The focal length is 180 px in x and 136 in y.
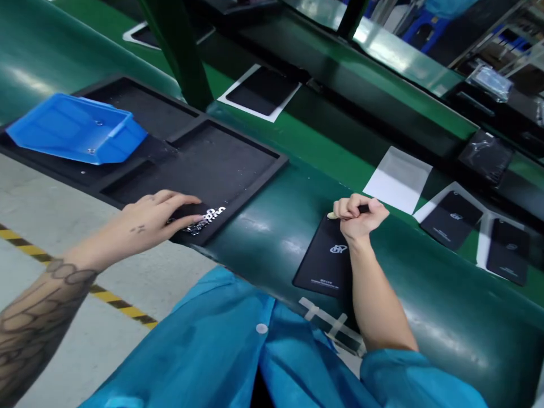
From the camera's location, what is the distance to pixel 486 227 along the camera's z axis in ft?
1.37

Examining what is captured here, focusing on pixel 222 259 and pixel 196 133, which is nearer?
pixel 222 259

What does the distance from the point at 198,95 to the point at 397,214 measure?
570 mm

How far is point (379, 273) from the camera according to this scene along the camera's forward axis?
28.1 centimetres

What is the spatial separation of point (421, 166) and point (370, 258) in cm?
42.6

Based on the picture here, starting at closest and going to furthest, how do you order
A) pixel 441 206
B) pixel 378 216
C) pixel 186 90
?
pixel 378 216
pixel 186 90
pixel 441 206

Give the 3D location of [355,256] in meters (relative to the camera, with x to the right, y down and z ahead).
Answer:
(0.151, 0.127, 0.299)

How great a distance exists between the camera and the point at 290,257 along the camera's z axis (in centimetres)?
36.4

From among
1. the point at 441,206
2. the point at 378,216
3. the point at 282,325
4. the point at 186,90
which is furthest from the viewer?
the point at 441,206

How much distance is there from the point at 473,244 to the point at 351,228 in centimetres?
44.1

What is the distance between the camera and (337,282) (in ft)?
1.12

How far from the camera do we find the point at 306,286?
344mm

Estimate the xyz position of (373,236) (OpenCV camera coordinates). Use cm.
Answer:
(24.4, 10.3, 39.4)

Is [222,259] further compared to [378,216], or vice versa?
[222,259]

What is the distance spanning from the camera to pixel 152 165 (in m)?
0.39

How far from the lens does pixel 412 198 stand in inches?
16.86

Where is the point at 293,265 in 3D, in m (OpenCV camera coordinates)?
(0.046, 0.167, 0.359)

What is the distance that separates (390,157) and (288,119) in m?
0.32

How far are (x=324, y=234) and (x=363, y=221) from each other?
134 mm

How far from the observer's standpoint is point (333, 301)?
33.9cm

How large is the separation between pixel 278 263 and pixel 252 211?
0.15m

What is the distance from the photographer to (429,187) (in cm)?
44.1
